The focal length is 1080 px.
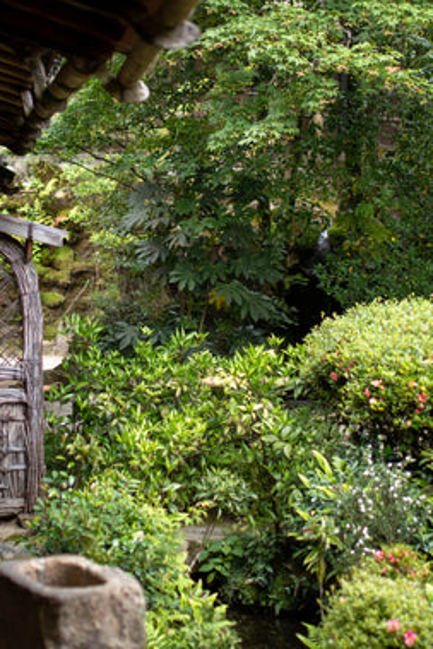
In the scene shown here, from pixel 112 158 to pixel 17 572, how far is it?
9.80 metres

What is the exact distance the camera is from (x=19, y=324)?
30.1ft

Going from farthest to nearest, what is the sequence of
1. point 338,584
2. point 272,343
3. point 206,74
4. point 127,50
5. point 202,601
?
point 206,74 > point 272,343 > point 338,584 > point 202,601 > point 127,50

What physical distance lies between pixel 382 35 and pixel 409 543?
6.37 metres

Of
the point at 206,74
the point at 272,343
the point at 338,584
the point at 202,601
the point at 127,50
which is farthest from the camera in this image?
the point at 206,74

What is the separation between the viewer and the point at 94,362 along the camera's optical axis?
369 inches

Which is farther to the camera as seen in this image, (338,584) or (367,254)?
(367,254)

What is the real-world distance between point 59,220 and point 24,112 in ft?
34.5

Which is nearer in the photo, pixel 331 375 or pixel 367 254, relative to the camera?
pixel 331 375

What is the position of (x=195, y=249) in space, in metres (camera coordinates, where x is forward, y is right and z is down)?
(11.96, -0.23, -0.84)

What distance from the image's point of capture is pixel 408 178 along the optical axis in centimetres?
1179

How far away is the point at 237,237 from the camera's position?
1180 cm

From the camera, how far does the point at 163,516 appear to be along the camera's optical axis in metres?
6.75

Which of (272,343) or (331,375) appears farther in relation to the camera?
(272,343)

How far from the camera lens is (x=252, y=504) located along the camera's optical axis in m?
8.10

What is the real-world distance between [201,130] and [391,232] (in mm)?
2400

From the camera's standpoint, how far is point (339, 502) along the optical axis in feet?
23.3

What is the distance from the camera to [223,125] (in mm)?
11702

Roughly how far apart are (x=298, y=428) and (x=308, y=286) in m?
4.97

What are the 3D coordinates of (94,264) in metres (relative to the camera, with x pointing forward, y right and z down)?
(17.54, -1.99, -0.98)

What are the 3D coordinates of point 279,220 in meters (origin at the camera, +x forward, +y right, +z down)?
(12.41, 0.73, -1.20)

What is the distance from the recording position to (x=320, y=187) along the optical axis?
12.3 m

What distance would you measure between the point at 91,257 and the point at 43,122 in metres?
11.1
